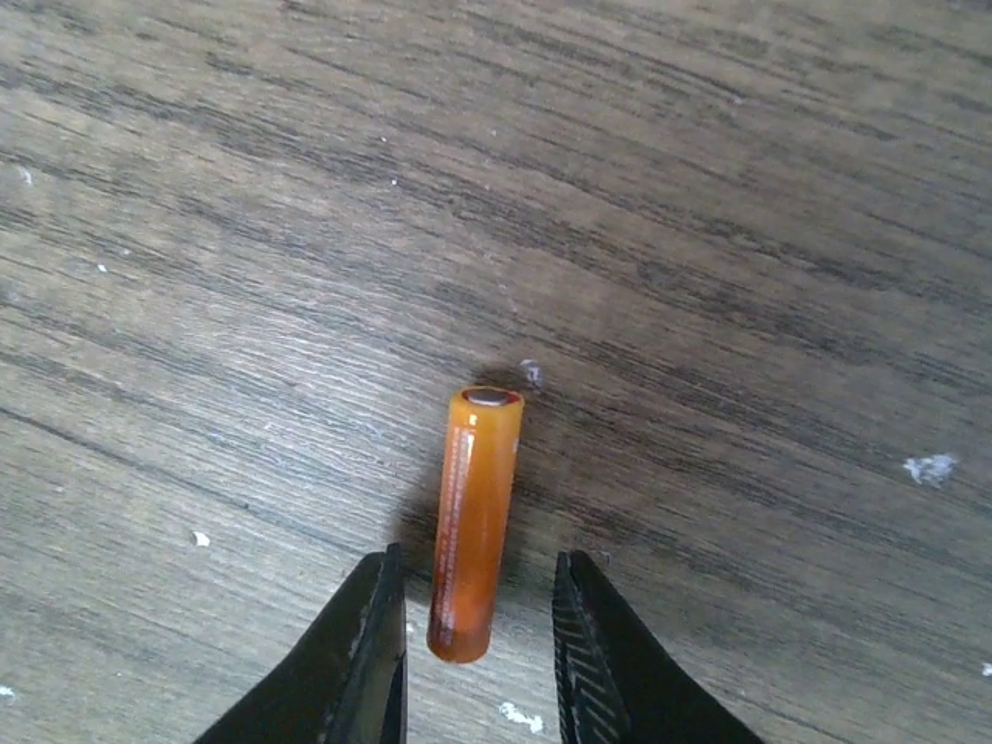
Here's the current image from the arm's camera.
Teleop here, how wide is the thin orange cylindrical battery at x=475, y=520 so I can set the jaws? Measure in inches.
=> 0.4 inches
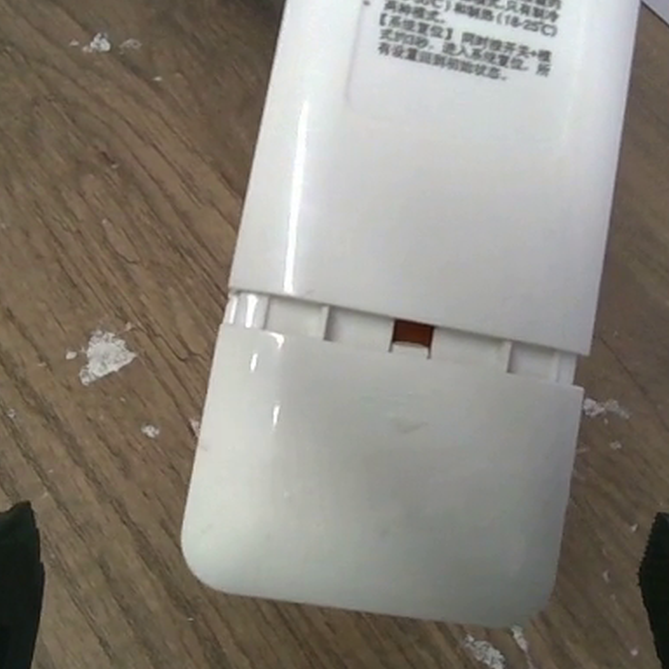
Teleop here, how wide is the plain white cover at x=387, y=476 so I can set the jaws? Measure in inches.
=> 1.4 inches
